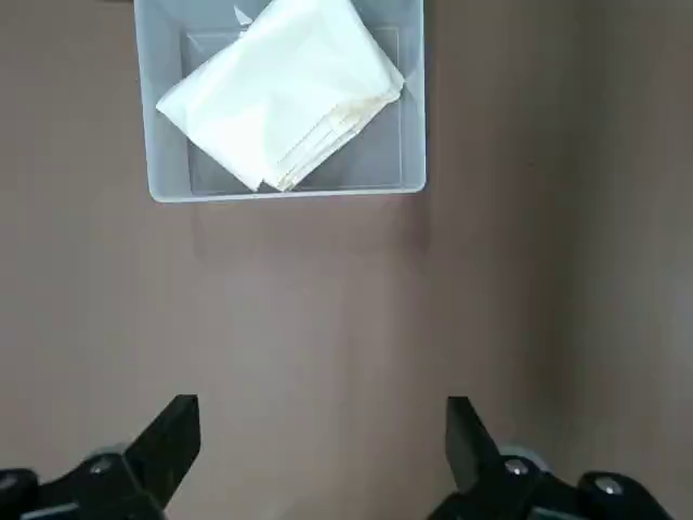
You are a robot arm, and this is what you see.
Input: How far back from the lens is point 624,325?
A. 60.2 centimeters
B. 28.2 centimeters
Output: A
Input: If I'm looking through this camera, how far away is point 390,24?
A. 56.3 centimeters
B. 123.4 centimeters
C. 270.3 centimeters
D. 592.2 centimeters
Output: A
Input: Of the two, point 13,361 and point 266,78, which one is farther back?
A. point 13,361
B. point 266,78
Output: A
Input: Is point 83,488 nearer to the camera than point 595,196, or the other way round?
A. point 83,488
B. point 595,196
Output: A
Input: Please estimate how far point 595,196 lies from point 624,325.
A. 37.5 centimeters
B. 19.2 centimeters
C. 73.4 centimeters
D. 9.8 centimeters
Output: B
